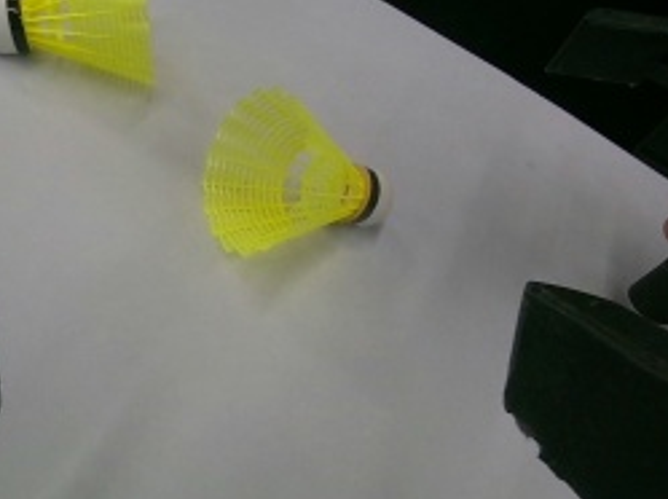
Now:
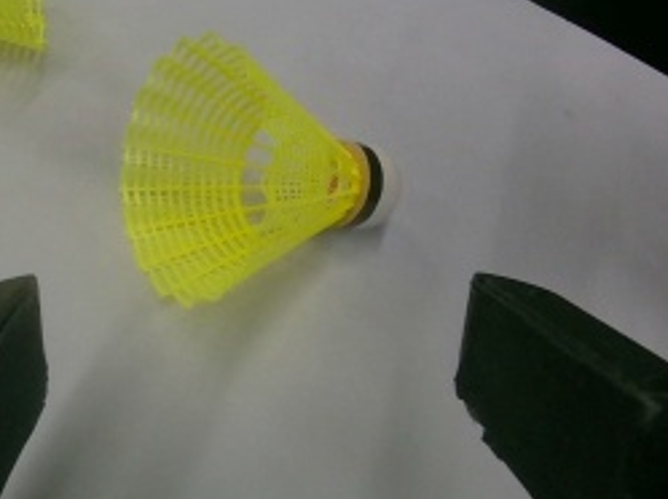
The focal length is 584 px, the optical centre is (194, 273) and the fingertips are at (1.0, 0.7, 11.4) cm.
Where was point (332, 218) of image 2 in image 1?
[342, 213]
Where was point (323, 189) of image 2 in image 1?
[338, 193]
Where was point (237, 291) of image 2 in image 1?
[275, 257]
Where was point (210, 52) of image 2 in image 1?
[275, 98]
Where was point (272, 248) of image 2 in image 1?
[300, 229]
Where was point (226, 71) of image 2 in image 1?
[283, 111]
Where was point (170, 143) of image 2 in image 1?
[239, 155]
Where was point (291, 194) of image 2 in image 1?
[316, 195]
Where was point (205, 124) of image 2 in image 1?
[263, 145]
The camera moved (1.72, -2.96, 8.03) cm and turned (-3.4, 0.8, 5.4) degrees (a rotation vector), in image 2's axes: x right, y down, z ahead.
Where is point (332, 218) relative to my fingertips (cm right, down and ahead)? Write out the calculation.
Same point in image 1: (342, 213)
Lens distortion: small
Corrected for the turn = (342, 213) rotated by (3.4, -0.8, -5.4) degrees = (327, 165)
Disparity in y = 165 - 218 = -53 px
Pixels from centre = 165 - 273 = -108 px
Depth = (focal length × move down - pixels from centre × move ahead) / disparity = (584 × (-2.96) - (-108) × 8.03) / (-53) = (-1728.64 - (-867.24)) / (-53) = -861.4 / (-53) = 16.3 cm
Right of the camera = (x - centre x) × depth / focal length = (332 - 194) × 16.3 / 584 = 3.9 cm
Down from the camera = (y - centre y) × depth / focal length = (218 - 273) × 16.3 / 584 = -1.5 cm
Offset = (right, down, depth) - fingertips = (3.9, -1.5, 16.3) - (1.0, 0.7, 11.4) = (2.9, -2.2, 4.9) cm
Is that point where the fingertips would close? no
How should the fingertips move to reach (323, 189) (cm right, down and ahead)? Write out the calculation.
Same point in image 1: (338, 193)
Lens distortion: small
Corrected for the turn = (338, 193) rotated by (3.4, -0.8, -5.4) degrees = (321, 145)
Disparity in y = 145 - 189 = -44 px
Pixels from centre = 145 - 273 = -128 px
Depth = (focal length × move down - pixels from centre × move ahead) / disparity = (584 × (-2.96) - (-128) × 8.03) / (-44) = (-1728.64 - (-1027.84)) / (-44) = -700.8 / (-44) = 15.9 cm
Right of the camera = (x - centre x) × depth / focal length = (323 - 194) × 15.9 / 584 = 3.5 cm
Down from the camera = (y - centre y) × depth / focal length = (189 - 273) × 15.9 / 584 = -2.3 cm
Offset = (right, down, depth) - fingertips = (3.5, -2.3, 15.9) - (1.0, 0.7, 11.4) = (2.5, -3.0, 4.5) cm
Is that point where the fingertips would close? no
